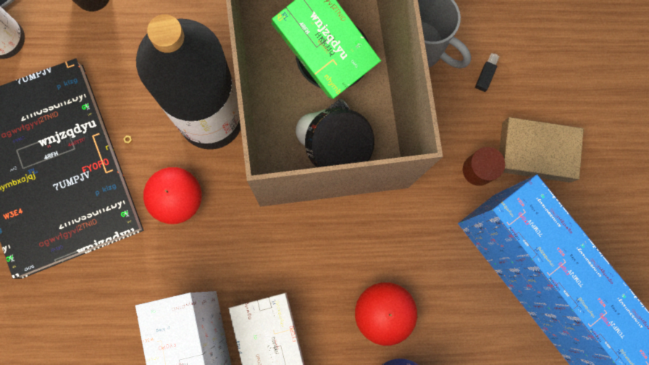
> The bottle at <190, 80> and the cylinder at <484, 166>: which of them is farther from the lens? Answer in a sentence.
My answer is the cylinder.
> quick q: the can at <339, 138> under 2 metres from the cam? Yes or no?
yes
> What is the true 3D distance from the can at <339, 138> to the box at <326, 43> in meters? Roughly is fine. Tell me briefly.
Estimated: 0.12 metres.
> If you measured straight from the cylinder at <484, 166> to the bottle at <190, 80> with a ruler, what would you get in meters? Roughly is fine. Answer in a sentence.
They're about 0.40 metres apart.
